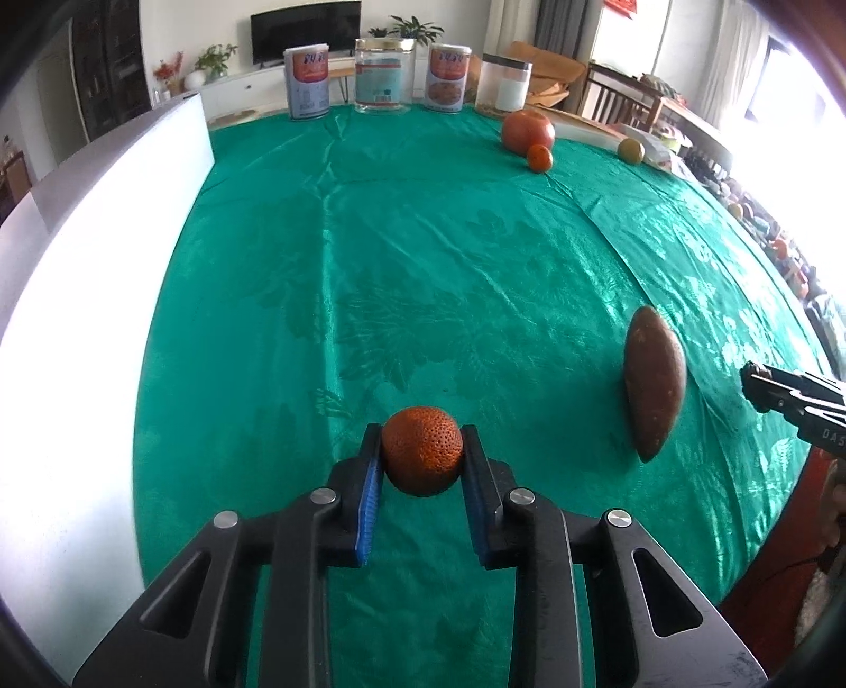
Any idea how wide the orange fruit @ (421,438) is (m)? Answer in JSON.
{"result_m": 0.026}

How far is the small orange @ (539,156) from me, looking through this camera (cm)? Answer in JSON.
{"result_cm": 29.4}

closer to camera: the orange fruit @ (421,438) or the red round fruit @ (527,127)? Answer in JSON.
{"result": "orange fruit"}

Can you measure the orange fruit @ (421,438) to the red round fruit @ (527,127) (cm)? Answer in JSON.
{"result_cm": 37.2}

